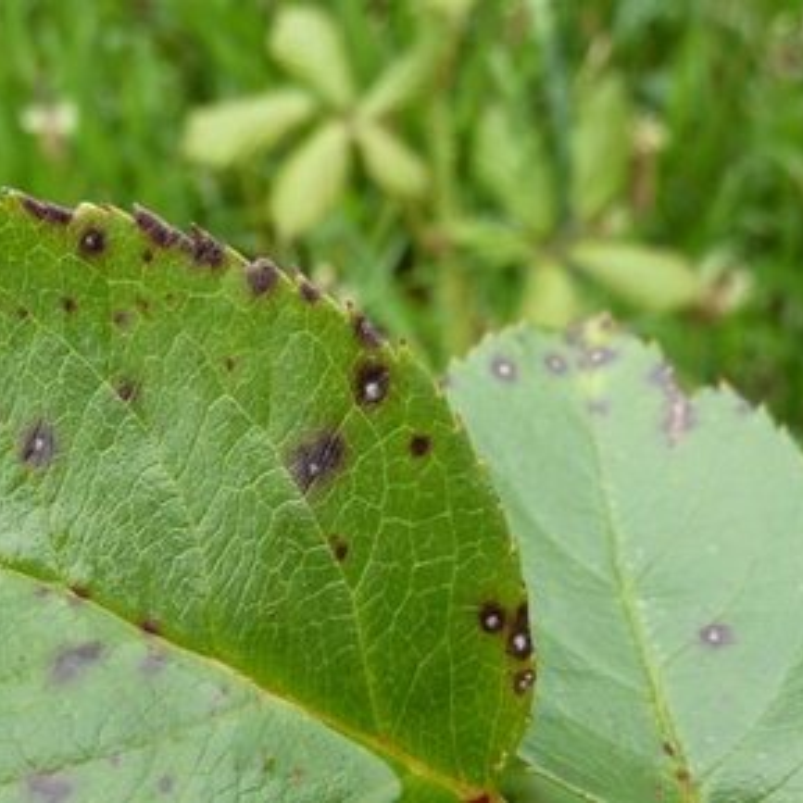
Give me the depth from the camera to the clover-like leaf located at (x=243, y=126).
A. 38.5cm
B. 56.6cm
A

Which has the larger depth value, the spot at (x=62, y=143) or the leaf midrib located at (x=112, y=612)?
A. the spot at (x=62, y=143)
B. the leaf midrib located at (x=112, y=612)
A

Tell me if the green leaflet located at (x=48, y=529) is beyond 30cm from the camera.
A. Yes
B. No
B

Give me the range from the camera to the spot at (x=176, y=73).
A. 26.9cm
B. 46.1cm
B

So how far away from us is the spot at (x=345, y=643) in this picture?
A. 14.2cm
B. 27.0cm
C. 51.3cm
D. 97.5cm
A

